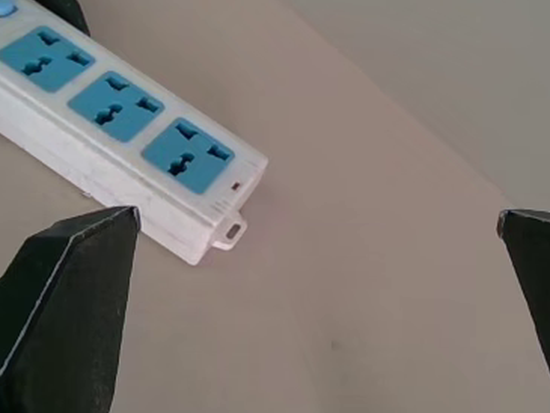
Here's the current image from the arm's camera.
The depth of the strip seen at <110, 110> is 11.0 inches.
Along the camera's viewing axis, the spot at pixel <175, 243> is 11.1 inches out.
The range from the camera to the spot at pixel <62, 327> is 2.8 inches.
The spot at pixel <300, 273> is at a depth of 12.3 inches.
